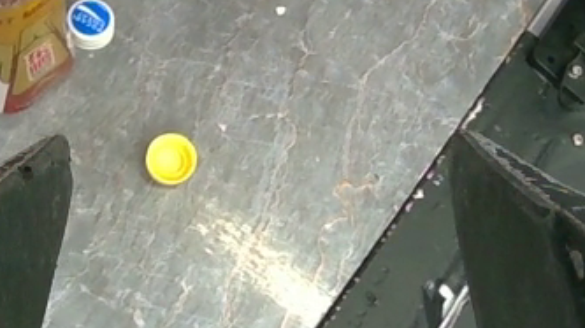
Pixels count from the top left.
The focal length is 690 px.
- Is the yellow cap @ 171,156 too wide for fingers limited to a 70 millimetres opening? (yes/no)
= no
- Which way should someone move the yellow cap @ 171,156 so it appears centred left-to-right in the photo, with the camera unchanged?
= right
